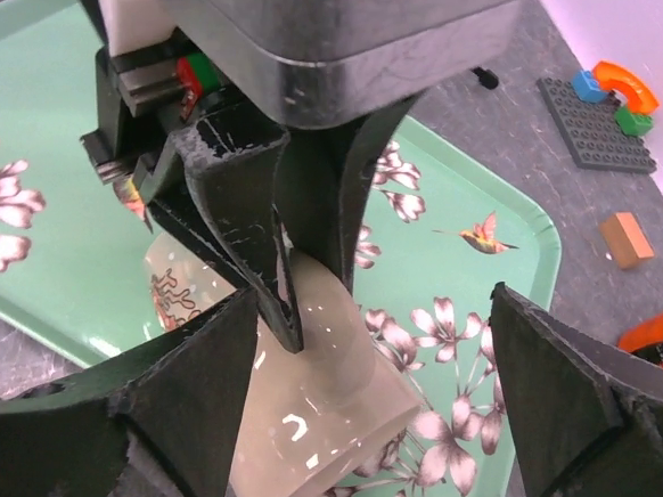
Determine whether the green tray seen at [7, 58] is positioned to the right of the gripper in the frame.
Nope.

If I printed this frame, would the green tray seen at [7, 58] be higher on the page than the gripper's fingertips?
Yep.

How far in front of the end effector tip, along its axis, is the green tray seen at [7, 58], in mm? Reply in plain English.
The axial distance from the jaws to the green tray seen at [7, 58] is 219 millimeters.

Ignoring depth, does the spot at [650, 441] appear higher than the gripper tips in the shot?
Nope.

